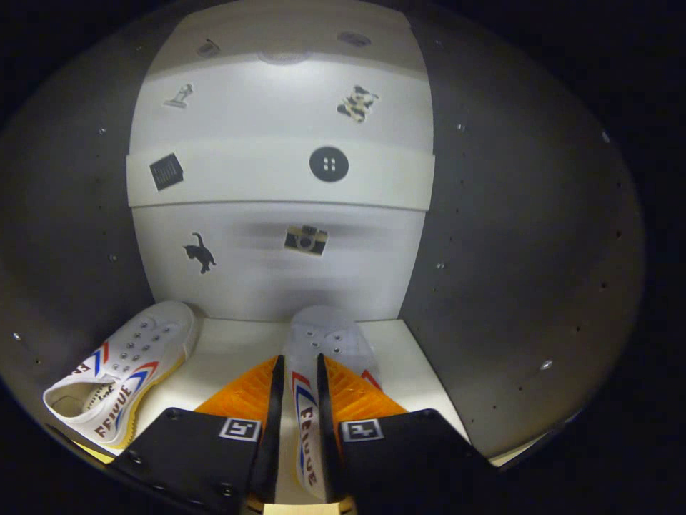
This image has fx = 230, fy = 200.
distance from camera to the cat (inches): 9
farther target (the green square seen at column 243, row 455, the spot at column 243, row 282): Not in this picture.
dist the spot at column 259, row 350 to the round button seen at column 329, row 164 (inches): 9
can see the dark side wall: 1.
depth at the dark square seen at column 166, row 172 (inches): 7
